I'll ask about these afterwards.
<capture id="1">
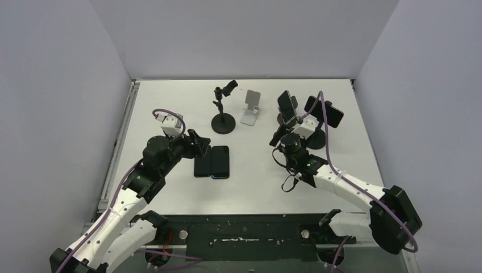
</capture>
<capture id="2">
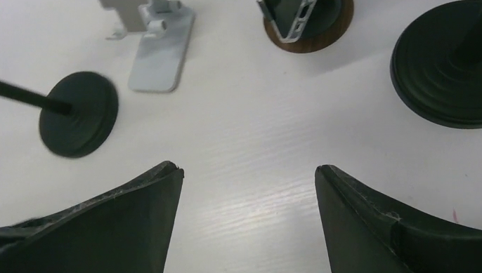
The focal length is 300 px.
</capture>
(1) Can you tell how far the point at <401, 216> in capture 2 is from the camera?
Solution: 8.2cm
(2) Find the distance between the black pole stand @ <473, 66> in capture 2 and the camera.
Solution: 23.3cm
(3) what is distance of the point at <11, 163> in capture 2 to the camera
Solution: 40.8cm
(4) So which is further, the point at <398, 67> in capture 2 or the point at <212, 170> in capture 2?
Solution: the point at <212, 170> in capture 2
